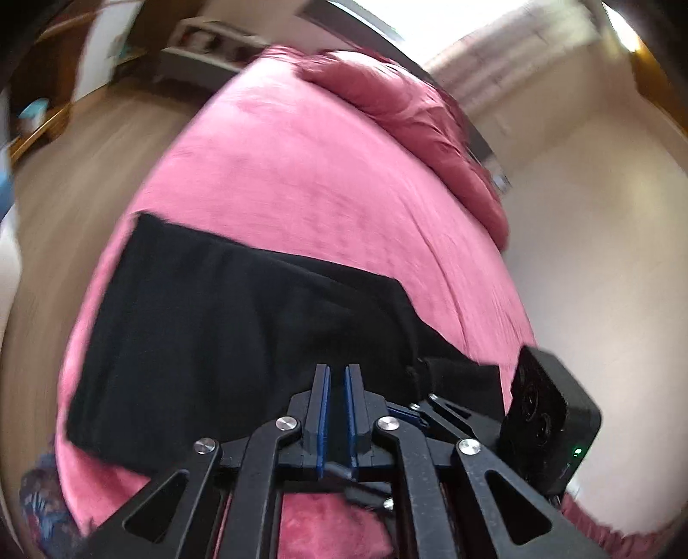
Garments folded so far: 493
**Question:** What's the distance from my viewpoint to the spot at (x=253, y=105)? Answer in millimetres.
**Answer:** approximately 404 mm

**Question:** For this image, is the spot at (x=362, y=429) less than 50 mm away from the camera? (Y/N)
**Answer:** N

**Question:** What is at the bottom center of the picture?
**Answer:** A black two-jaw gripper

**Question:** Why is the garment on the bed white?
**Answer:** The garment on the bed is actually black, not white.

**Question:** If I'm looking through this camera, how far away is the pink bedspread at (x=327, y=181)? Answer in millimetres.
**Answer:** approximately 416 mm

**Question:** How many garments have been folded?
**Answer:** 493 garments

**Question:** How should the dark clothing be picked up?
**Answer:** Pinch a fold or edge of the fabric gently between the jaws and lift it slowly so it doesn't snag.

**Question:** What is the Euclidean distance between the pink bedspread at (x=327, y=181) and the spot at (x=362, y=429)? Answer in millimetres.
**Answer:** approximately 417 mm

